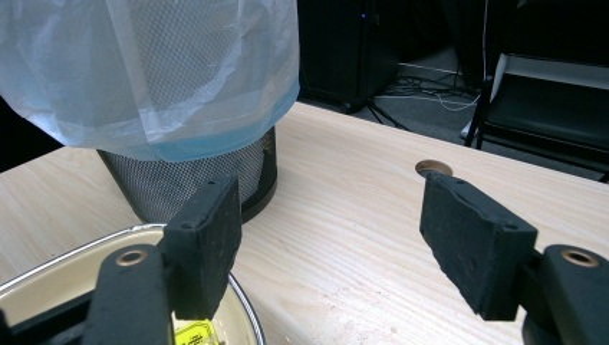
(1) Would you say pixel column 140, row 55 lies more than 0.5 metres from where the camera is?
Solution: Nope.
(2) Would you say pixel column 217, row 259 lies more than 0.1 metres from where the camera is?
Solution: Nope.
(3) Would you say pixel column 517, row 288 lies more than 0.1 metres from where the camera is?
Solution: Nope.
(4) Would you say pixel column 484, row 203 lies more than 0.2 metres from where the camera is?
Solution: Nope.
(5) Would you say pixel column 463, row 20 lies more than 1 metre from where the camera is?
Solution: Yep.
